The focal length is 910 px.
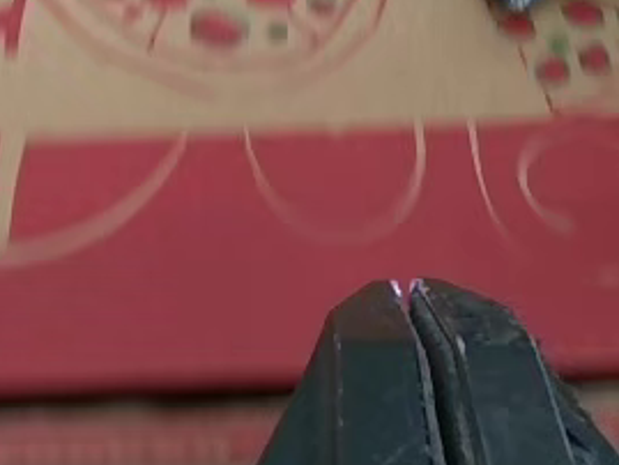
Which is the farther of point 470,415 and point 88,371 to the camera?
point 88,371

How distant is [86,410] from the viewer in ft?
0.46

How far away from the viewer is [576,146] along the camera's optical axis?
0.15 meters

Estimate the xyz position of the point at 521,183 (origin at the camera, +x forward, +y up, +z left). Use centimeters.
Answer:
(15.0, 0.8, -3.5)

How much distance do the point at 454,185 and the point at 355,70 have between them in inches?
1.20

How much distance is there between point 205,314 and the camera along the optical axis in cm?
14.1

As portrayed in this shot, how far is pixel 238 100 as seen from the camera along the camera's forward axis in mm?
163

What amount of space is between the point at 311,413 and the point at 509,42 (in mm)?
113

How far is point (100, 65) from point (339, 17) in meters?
0.05

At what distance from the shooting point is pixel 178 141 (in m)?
0.16

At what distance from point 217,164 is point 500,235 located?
4.9cm

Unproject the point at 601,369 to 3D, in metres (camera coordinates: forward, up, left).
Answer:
(0.133, -0.020, -0.043)

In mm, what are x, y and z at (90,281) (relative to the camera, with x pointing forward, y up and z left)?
(146, -8, 35)

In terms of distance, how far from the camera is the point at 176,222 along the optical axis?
0.15 m

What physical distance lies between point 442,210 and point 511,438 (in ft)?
0.28

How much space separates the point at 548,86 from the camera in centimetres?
16.0

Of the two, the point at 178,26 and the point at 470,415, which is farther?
the point at 178,26

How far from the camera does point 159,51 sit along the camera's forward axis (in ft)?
0.56

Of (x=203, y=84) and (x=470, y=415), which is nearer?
(x=470, y=415)

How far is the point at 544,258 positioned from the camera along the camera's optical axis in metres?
0.14
